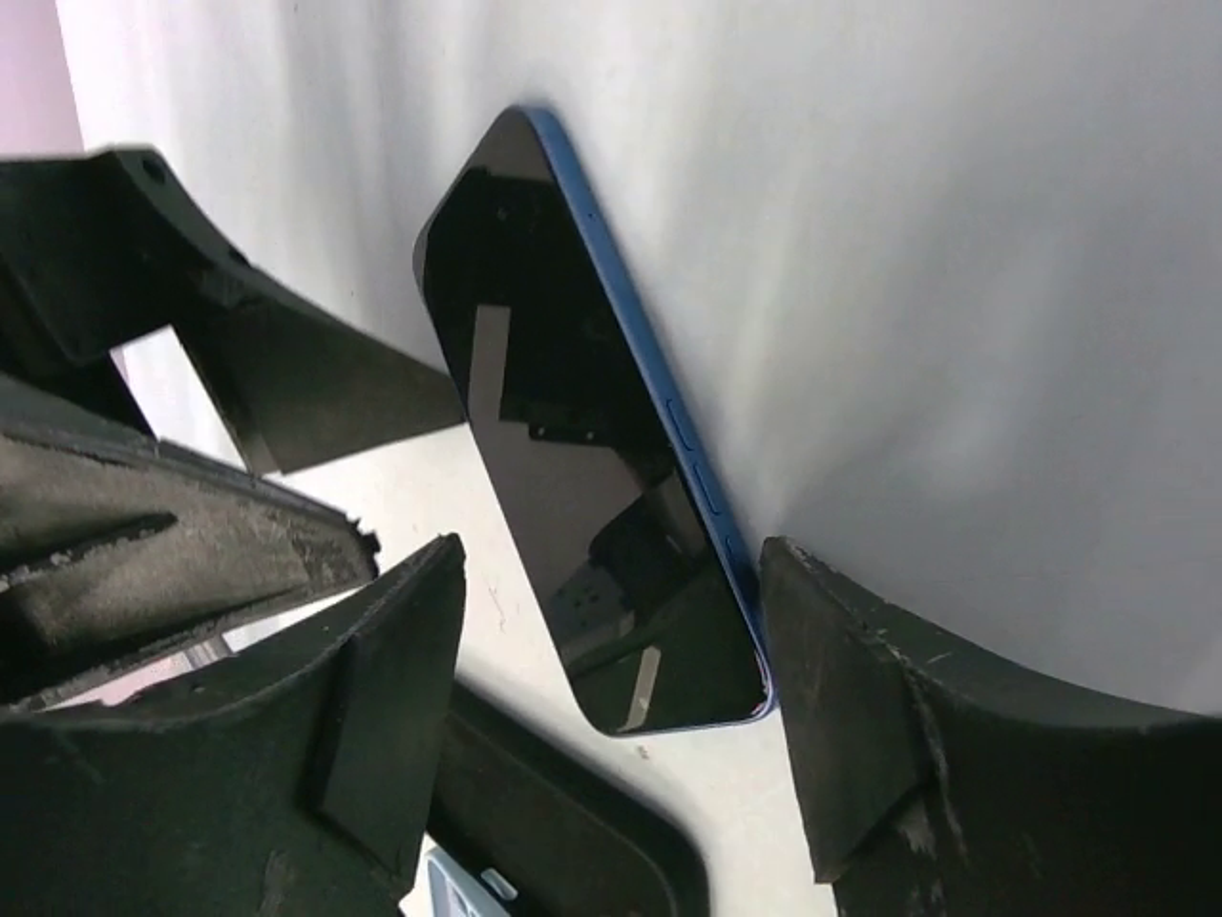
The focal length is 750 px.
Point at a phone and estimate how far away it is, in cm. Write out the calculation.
Pixel: (638, 564)
Endpoints: (476, 149), (700, 724)
Span in pixels = √((700 - 476)² + (724 - 149)²) = 617 px
Actual span ≈ 15.0 cm
Depth = focal length · actual span / span in pixels = 750 · 15.0 / 617 = 18.2 cm
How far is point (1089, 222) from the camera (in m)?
0.100
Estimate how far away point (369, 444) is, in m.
0.229
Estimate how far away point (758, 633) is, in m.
0.155
